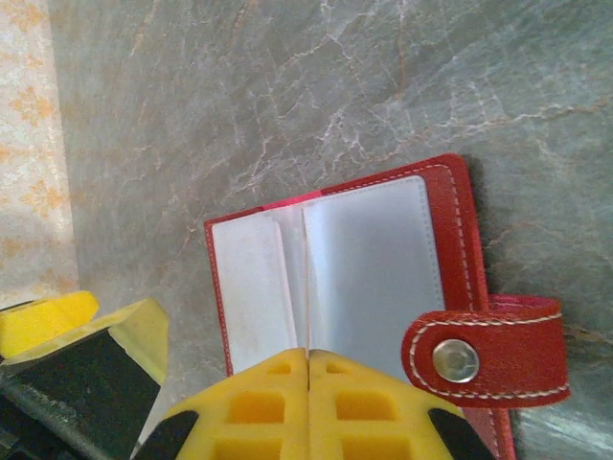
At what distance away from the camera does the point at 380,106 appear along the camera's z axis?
0.416 ft

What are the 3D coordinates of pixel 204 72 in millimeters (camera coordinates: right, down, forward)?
(-62, -90, 217)

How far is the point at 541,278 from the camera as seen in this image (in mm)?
95

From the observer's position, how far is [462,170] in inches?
4.05

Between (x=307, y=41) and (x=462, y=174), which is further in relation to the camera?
(x=307, y=41)

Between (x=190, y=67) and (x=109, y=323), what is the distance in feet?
0.518

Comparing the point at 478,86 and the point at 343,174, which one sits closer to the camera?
the point at 478,86

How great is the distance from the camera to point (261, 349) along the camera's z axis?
18.0cm

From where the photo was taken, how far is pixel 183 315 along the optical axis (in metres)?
0.277

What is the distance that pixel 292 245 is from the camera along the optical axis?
156 mm

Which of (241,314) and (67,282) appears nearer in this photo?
(241,314)

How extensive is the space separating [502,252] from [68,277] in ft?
2.254

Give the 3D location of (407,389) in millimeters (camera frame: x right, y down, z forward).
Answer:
(18, 30, 70)

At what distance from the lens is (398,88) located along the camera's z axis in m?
0.121

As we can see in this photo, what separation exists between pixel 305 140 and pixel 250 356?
0.366ft

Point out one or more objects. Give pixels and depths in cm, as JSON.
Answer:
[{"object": "red card holder", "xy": [364, 258], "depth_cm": 12.6}, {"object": "gray bench", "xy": [287, 85], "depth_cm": 16.2}]

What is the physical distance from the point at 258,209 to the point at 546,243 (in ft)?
0.413

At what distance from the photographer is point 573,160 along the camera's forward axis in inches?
3.44
